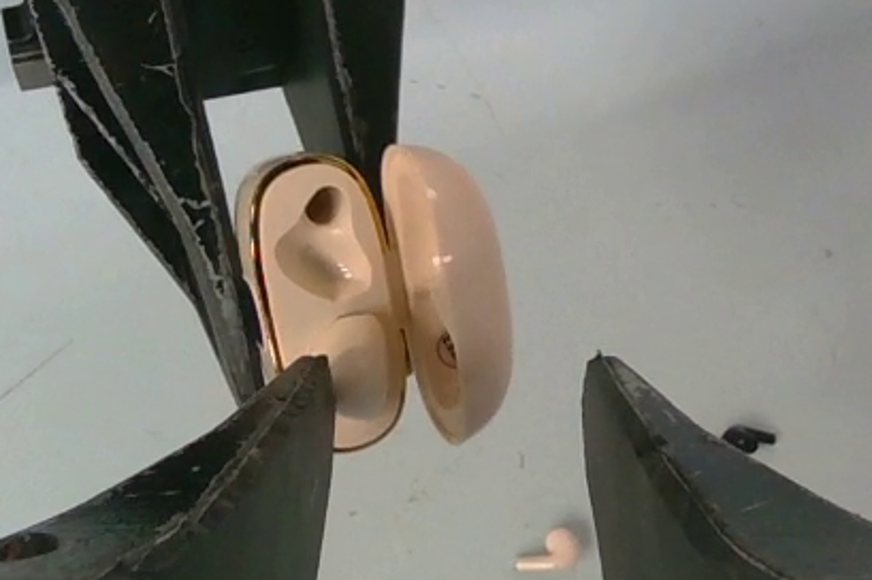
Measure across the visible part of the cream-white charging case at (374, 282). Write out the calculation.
Real size ≈ 4.4 cm
Edge pixels: (362, 179), (393, 427)
Size in the image = sqrt((393 - 362)^2 + (427 - 179)^2) = 250 px
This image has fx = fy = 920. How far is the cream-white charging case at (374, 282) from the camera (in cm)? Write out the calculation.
Distance = focal length * real size / size in the image = 920 * 4.4 / 250 = 16.2 cm
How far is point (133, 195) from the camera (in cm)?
19.5
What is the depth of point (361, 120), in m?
0.168
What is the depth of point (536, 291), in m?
0.470
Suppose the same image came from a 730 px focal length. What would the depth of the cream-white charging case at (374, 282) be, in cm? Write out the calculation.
Distance = focal length * real size / size in the image = 730 * 4.4 / 250 = 12.8 cm
